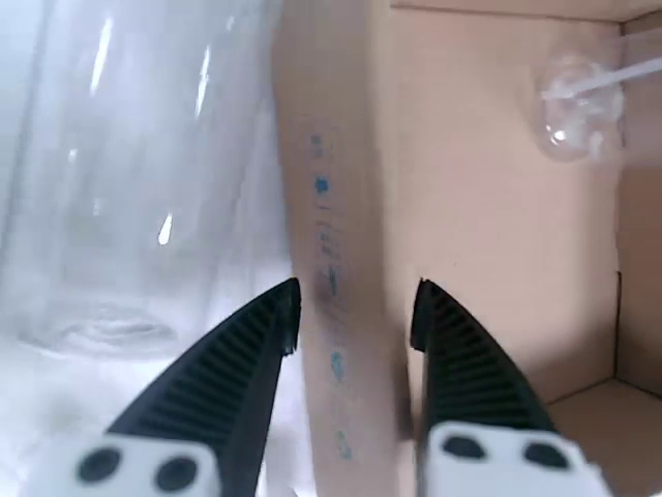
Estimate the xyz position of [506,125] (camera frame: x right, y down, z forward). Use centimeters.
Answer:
(7.5, -5.6, 21.2)

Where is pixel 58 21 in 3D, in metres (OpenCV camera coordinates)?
(-0.076, -0.061, 0.125)

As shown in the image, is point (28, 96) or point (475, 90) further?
point (475, 90)

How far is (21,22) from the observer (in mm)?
120

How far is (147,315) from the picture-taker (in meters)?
0.143

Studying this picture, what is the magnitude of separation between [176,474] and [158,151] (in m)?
0.097

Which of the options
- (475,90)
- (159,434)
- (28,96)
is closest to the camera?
(159,434)

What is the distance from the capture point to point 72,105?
128mm

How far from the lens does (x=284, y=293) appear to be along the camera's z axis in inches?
5.11

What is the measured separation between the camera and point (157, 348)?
0.476ft

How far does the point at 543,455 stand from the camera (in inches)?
3.09

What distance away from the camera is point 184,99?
14.3cm

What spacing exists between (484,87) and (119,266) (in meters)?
0.161

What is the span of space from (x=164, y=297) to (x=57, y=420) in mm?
45

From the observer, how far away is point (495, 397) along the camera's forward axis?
93 mm

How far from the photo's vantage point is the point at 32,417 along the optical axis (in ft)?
0.425

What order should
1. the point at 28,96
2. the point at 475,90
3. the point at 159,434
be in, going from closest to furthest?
the point at 159,434, the point at 28,96, the point at 475,90

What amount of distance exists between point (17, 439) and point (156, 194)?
3.06 inches

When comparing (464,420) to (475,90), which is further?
(475,90)

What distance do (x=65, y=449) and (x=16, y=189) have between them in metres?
0.079

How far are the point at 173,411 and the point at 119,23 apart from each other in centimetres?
10.8

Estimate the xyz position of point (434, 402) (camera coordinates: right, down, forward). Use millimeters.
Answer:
(18, 30, 91)

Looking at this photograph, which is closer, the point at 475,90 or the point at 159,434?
the point at 159,434
